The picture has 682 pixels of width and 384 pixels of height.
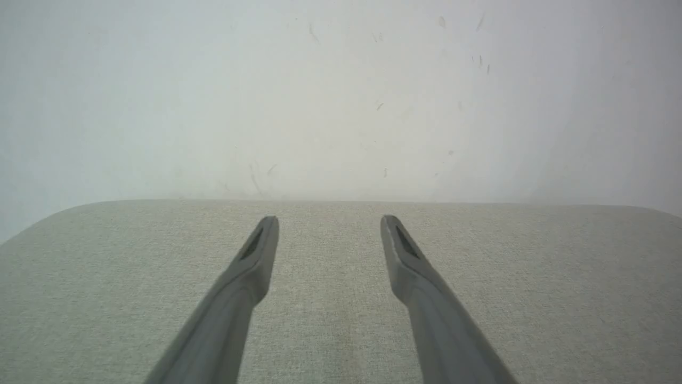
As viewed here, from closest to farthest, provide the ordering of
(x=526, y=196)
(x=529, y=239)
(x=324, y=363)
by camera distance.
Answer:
1. (x=324, y=363)
2. (x=529, y=239)
3. (x=526, y=196)

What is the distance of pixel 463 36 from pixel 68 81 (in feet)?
2.17

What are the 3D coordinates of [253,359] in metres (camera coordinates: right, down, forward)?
(-0.059, 0.120, 0.179)

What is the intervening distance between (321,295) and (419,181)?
389mm

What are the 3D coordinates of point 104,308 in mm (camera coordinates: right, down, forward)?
(-194, 102, 209)

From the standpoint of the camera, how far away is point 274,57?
0.42 m

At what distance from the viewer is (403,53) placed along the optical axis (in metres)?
0.42

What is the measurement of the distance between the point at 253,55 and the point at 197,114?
0.15 m

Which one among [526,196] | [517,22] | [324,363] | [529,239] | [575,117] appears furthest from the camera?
[526,196]

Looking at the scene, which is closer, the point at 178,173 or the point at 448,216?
the point at 448,216

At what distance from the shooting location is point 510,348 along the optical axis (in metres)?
0.19

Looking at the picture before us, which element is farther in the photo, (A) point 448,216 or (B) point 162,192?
(B) point 162,192

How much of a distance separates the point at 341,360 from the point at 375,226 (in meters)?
0.17

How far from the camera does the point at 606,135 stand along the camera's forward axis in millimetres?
519

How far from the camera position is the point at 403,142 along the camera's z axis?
0.51 meters

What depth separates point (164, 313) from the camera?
0.21 m

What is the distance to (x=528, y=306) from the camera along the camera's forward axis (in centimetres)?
22.2

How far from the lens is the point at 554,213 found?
14.37 inches

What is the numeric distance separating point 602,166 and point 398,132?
1.568 ft

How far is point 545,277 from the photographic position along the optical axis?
253 millimetres

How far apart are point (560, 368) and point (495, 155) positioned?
1.428 ft

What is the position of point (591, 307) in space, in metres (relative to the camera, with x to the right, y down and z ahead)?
(0.223, 0.108, 0.220)

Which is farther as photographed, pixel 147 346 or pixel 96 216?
pixel 96 216
